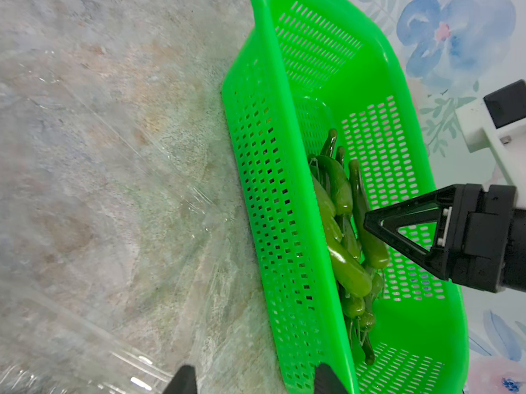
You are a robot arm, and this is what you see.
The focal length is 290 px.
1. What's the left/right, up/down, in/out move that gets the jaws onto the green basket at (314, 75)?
It needs 72 mm right, 70 mm up and 320 mm forward.
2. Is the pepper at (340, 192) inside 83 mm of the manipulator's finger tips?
no
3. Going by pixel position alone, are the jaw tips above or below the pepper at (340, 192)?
The jaw tips appear below the pepper at (340, 192) in the photo.
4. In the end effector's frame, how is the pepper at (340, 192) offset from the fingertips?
Using the gripper's own axes, the move from the fingertips to the pepper at (340, 192) is 81 mm right, 20 mm down and 191 mm forward.
